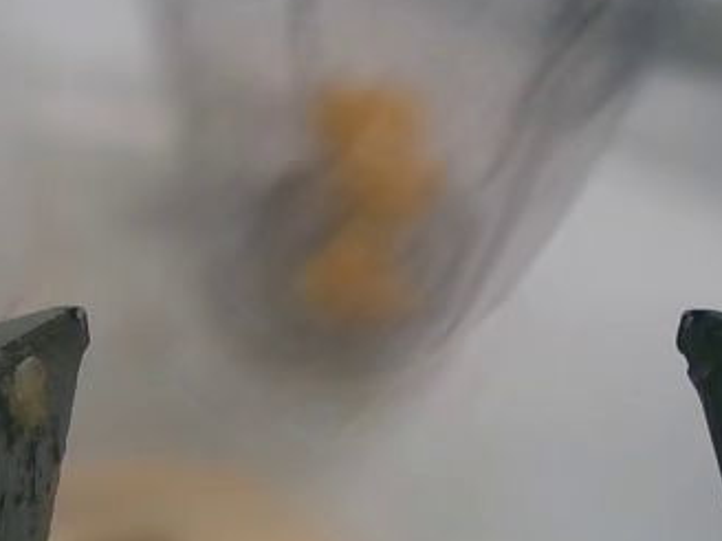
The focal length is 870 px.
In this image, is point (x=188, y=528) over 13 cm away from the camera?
yes
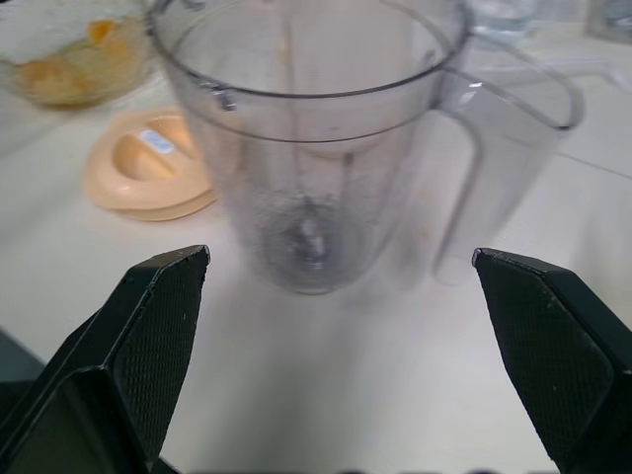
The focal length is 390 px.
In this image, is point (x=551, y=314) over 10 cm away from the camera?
no
